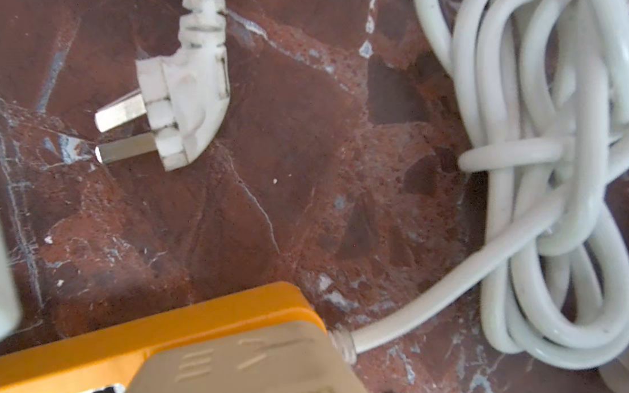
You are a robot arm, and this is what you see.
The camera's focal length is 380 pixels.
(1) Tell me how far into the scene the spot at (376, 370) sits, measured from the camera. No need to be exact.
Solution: 162 mm
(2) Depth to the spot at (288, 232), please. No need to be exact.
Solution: 152 mm
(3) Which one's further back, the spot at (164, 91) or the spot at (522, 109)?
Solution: The spot at (522, 109)
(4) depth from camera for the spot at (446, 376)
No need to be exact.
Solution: 170 mm
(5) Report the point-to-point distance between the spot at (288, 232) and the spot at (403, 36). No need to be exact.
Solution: 88 mm
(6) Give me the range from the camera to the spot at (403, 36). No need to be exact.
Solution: 165 mm
